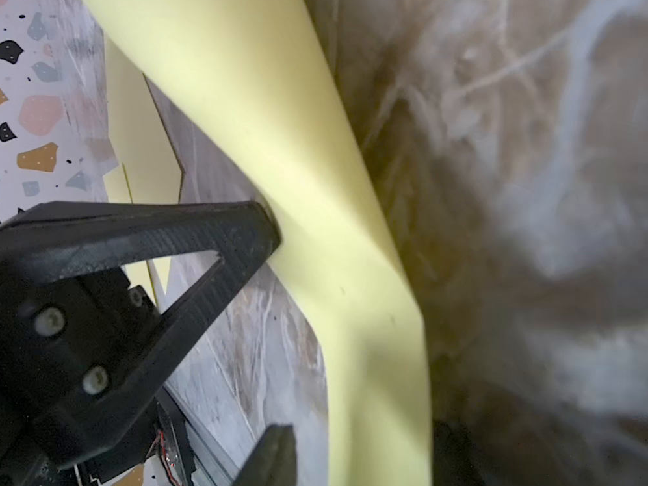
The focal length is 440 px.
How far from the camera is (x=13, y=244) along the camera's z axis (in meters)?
0.124

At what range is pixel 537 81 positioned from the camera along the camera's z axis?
58 millimetres

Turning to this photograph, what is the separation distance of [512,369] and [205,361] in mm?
231

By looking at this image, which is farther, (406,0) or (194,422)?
(194,422)

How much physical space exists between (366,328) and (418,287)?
0.060 ft

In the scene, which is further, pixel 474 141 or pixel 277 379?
pixel 277 379

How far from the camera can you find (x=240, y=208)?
136 mm

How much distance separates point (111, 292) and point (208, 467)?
0.802 feet

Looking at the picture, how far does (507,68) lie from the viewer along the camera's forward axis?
0.061m

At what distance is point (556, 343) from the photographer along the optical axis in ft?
0.222

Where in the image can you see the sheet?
[216,79]

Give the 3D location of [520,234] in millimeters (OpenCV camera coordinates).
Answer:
(32, -1, 68)

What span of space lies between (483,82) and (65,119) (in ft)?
2.564

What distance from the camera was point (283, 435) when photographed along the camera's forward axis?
3.74 inches

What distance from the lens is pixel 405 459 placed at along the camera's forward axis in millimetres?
95

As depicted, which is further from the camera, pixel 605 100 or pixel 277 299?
pixel 277 299

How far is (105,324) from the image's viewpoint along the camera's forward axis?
14.6 centimetres

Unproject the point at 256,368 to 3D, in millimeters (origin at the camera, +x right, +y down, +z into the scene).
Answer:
(-28, 49, 198)
